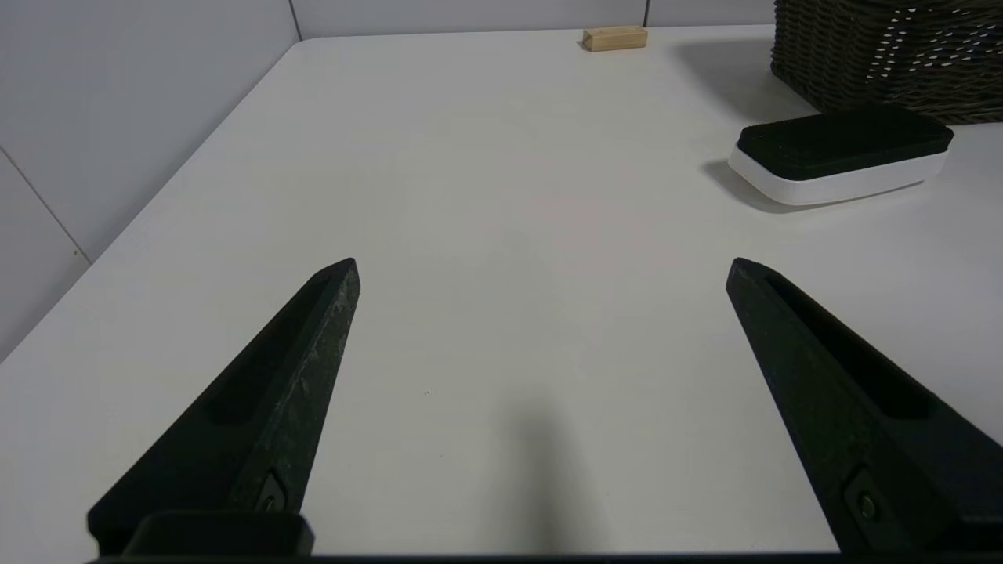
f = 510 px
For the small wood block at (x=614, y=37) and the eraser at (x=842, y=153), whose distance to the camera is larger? That would be the small wood block.
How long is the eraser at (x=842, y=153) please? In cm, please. About 13.0 centimeters, I think.
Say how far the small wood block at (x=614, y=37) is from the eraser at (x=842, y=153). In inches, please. The distance is about 11.2 inches.
